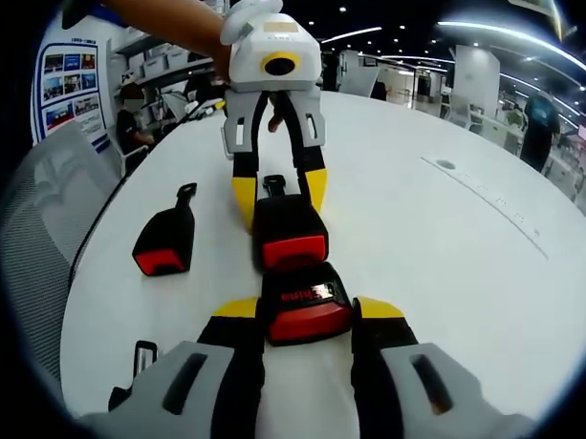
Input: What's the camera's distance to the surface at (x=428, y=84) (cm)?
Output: approximately 349.9 cm
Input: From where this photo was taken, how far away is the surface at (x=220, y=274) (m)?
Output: approximately 0.149 m
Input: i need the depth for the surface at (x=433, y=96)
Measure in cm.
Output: approximately 350.2 cm
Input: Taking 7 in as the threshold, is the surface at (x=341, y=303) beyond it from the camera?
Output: no
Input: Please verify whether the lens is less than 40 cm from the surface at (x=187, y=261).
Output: yes
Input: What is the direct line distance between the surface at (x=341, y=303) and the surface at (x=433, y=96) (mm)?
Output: approximately 5833 mm
